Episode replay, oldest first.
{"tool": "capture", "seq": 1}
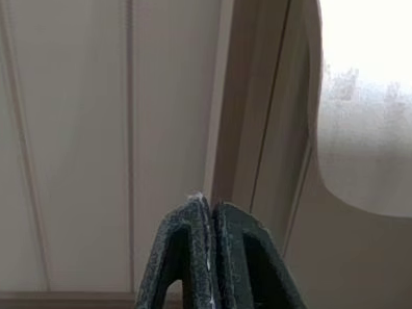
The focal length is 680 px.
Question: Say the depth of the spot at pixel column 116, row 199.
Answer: 0.984 m

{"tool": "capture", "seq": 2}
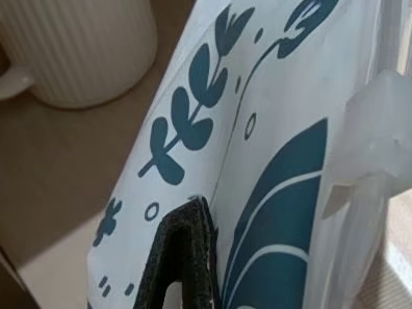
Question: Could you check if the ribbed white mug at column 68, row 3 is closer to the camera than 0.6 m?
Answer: yes

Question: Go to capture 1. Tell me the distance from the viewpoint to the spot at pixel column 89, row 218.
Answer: 1.021 m

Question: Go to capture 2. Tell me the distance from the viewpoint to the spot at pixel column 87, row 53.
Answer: 0.389 m

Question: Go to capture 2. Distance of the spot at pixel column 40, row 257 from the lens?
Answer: 0.352 m

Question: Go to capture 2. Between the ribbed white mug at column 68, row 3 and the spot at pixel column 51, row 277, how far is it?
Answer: 0.143 m

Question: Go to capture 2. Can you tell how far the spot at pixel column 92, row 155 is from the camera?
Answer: 0.390 m

